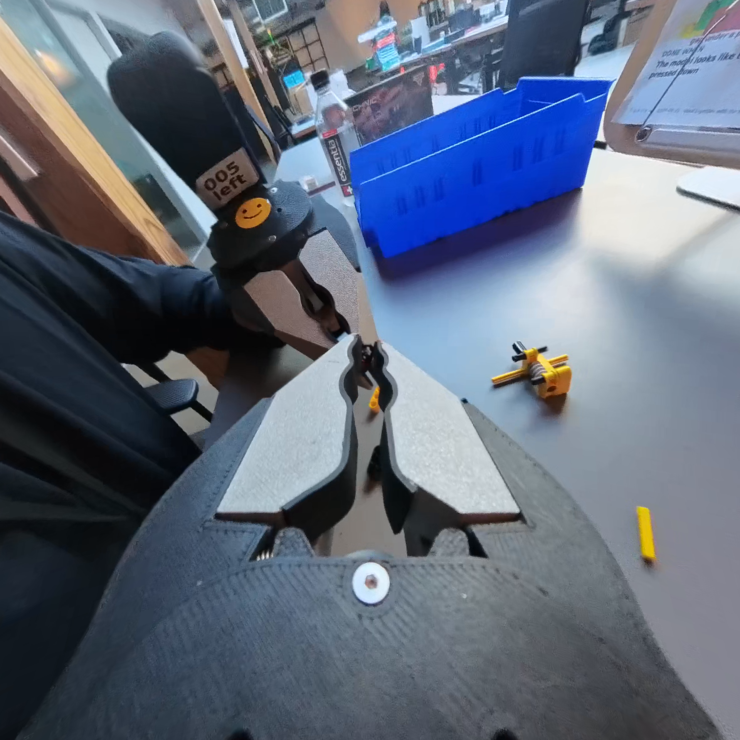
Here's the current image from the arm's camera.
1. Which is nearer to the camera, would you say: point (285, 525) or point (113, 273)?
point (285, 525)
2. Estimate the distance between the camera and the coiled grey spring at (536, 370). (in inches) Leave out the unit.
8.4
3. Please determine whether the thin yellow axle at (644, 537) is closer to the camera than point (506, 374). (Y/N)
Y
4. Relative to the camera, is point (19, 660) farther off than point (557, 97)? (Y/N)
N
